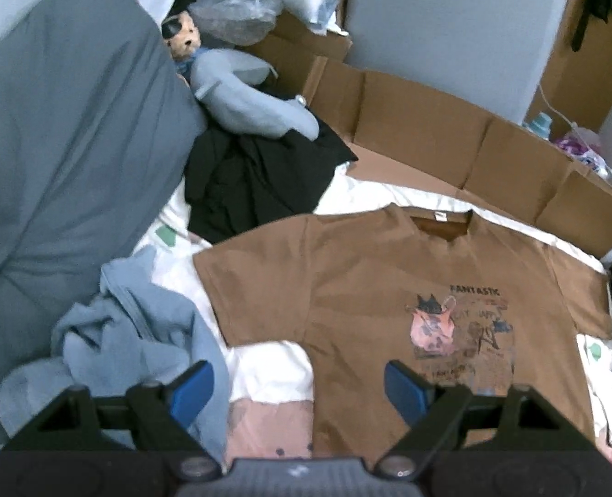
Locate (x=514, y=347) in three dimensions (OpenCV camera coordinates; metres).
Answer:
(0.343, 0.153, 0.471)

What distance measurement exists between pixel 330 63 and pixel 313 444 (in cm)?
70.5

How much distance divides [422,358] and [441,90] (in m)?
0.54

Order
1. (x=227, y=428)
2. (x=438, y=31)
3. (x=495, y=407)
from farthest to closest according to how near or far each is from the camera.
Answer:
1. (x=438, y=31)
2. (x=227, y=428)
3. (x=495, y=407)

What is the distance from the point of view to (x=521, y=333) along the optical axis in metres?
0.49

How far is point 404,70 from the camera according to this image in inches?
25.35

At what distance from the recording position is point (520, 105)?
57.3 centimetres

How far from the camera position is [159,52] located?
45.9 cm

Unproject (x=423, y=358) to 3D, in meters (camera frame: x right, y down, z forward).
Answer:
(0.171, 0.156, 0.461)

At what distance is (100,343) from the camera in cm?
35.9

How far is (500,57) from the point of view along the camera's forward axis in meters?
0.53

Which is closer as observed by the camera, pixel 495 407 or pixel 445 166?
pixel 495 407

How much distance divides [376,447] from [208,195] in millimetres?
466

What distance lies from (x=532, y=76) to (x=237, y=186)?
2.065 feet

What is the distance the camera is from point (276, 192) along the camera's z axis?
0.57 m

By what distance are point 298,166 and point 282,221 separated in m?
0.10

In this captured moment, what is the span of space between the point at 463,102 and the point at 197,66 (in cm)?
52.3

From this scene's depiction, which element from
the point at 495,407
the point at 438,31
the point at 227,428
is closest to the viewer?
the point at 495,407

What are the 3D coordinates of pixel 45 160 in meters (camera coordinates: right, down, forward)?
(-0.329, -0.122, 0.335)

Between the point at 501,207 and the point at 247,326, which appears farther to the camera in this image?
the point at 501,207

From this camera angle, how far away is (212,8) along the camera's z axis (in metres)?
0.54

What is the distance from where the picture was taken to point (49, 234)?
376 mm
